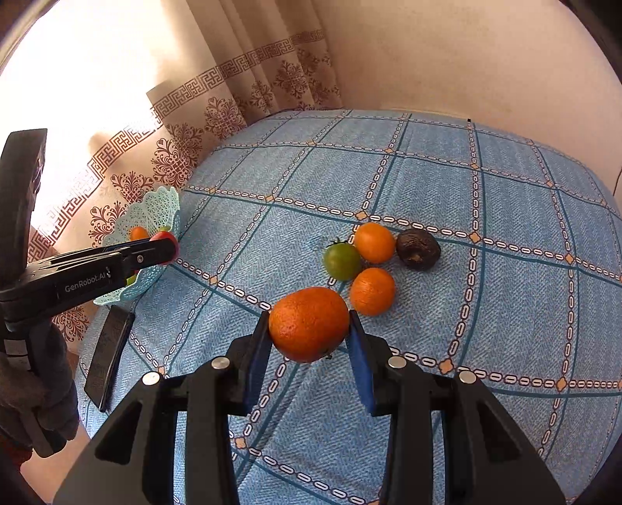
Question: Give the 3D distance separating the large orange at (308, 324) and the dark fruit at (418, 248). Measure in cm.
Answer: ~13.2 cm

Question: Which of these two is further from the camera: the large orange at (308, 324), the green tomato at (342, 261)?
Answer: It would be the green tomato.

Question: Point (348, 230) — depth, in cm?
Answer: Depth: 25.2 cm.

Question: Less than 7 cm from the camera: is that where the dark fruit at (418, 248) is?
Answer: no

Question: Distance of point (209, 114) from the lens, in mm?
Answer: Roughly 475 mm.

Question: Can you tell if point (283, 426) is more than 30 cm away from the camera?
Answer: no

